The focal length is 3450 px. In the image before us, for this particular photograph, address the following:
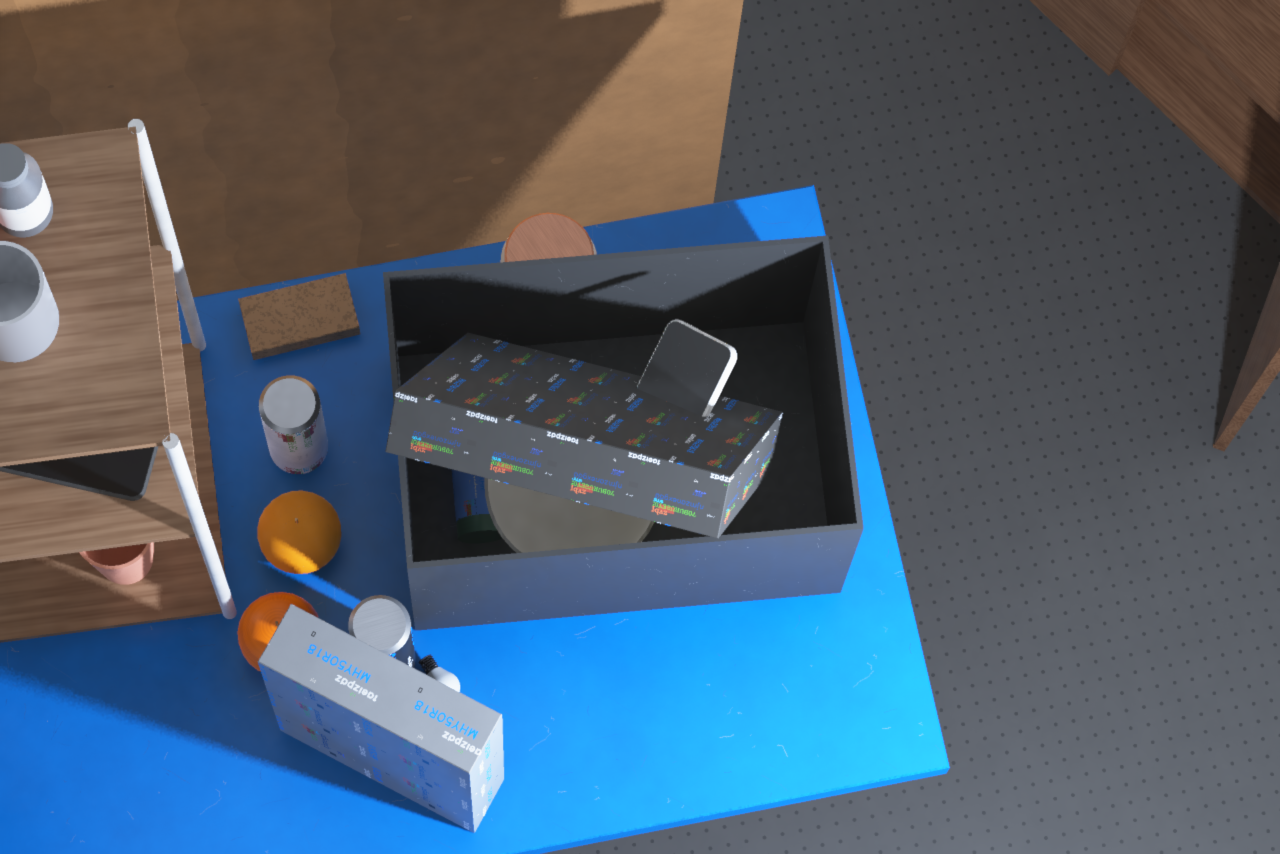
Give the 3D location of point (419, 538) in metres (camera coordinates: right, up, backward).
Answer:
(-0.197, -0.099, -3.077)

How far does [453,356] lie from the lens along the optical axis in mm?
2925

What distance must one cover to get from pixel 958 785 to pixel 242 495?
1121 mm

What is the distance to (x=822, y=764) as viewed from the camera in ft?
9.949

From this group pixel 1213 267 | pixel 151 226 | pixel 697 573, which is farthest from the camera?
pixel 1213 267

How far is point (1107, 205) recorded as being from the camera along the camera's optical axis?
4.088m

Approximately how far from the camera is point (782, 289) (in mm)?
3052

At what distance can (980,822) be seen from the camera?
3.869m

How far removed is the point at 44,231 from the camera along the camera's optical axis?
2.590 metres

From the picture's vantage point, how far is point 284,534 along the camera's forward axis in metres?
3.009

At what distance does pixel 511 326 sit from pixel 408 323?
96 mm

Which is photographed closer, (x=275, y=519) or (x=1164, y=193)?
(x=275, y=519)

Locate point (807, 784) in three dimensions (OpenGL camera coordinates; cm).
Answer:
(14.7, -31.4, -302.7)

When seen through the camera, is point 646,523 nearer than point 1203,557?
Yes

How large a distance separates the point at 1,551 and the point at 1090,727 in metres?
1.536

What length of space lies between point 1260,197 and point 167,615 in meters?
1.609

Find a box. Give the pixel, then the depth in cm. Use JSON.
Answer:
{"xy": [582, 434], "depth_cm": 278.9}

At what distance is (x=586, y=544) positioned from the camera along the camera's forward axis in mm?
3035
